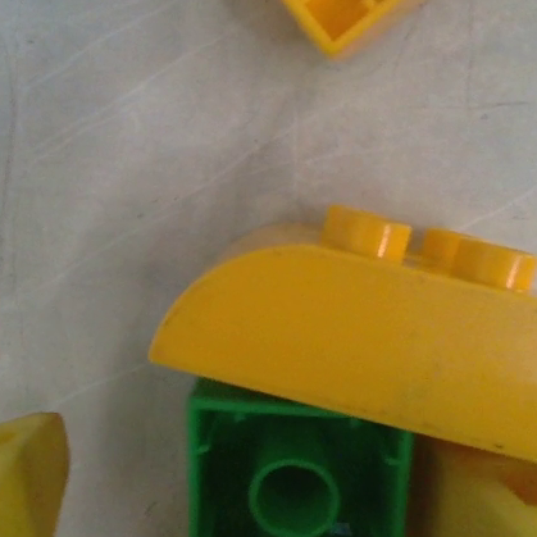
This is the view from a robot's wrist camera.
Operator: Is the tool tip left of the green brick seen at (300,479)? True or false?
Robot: true
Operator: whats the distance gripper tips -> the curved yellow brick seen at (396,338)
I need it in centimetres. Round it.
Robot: about 5 cm
